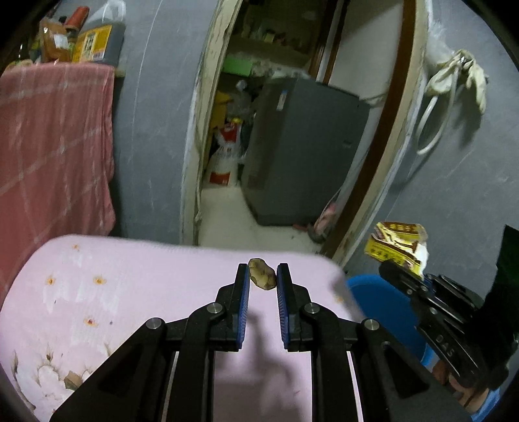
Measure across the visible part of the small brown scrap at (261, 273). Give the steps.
Physical span ≈ 1.4 cm
Edge pixels: (253, 282), (269, 266)
Span in pixels = √((269 − 253)² + (282 − 266)²) = 23 px
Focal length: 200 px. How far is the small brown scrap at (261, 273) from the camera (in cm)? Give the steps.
Depth = focal length × physical span / span in pixels = 200 × 1.4 / 23 = 12.2 cm
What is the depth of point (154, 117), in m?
0.418
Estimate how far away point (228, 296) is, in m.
0.087
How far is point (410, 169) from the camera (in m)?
0.658
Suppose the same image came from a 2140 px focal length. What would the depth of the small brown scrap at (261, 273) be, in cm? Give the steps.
Depth = focal length × physical span / span in pixels = 2140 × 1.4 / 23 = 130.3 cm
